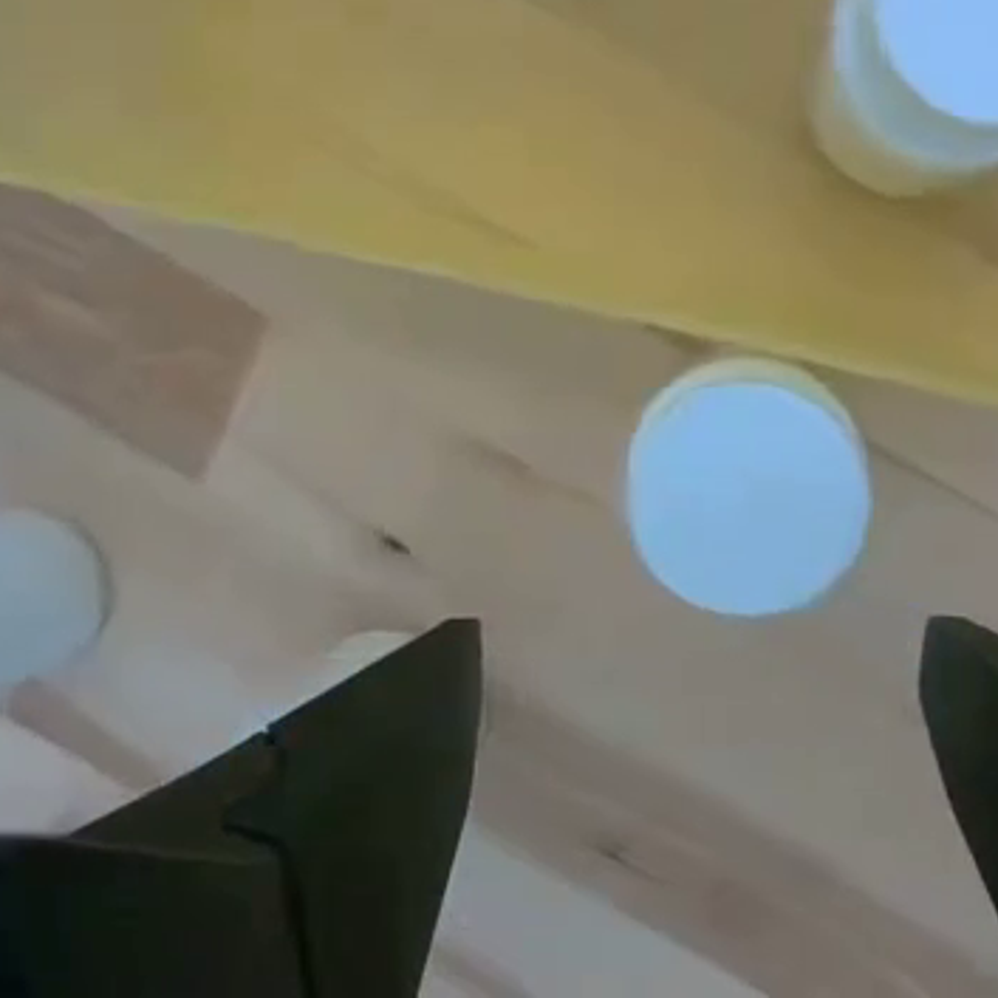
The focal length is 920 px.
Question: Please work out how wide the cap at (747,479) is. (in inches) Digits only.
Answer: 1.4

Question: depth of the cap at (747,479)
(in inches) Digits only.
Answer: 5.3

